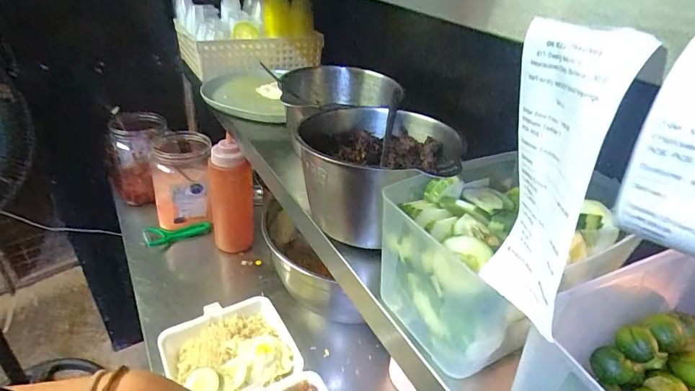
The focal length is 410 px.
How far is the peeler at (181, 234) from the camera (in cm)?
85.6
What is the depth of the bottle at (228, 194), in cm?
79.6
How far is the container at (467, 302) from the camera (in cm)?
33.6
